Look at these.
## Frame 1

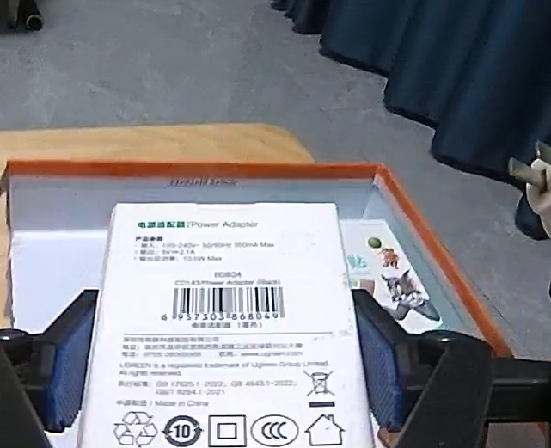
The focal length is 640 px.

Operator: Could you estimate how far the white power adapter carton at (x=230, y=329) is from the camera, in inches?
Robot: 5.4 inches
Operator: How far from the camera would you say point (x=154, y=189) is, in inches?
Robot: 14.1 inches
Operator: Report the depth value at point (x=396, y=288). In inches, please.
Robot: 13.6 inches
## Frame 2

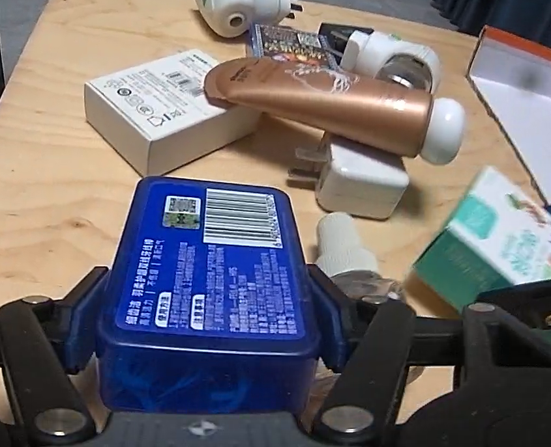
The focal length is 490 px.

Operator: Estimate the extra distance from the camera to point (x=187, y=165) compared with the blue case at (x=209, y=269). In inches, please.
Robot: 4.3 inches
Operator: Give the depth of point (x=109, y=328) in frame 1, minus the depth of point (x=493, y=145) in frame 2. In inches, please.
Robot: -8.1 inches
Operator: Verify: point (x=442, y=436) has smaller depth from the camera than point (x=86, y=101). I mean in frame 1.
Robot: yes
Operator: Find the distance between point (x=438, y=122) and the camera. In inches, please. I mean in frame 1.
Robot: 52.6 inches
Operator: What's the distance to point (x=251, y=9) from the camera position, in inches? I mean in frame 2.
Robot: 12.9 inches
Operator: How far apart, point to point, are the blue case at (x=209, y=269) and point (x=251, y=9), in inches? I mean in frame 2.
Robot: 9.9 inches
